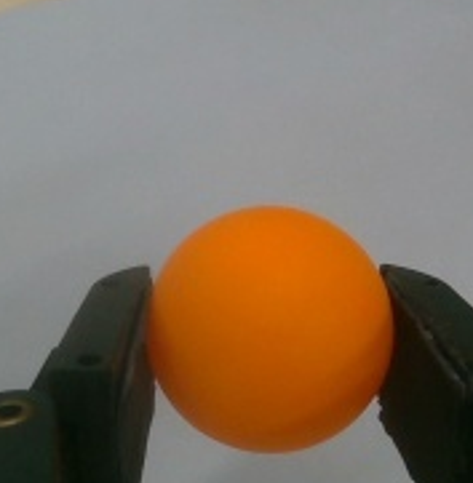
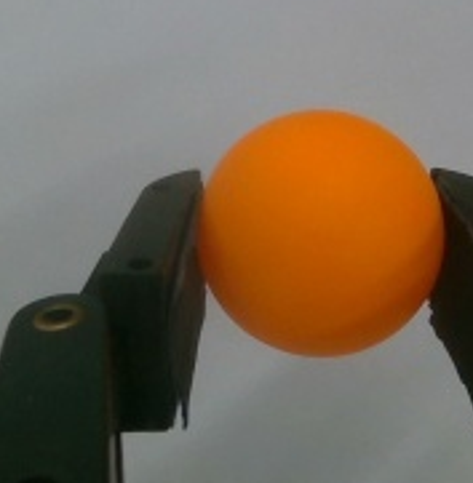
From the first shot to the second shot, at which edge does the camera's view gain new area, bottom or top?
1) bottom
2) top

1

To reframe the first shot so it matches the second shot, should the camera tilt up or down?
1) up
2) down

2

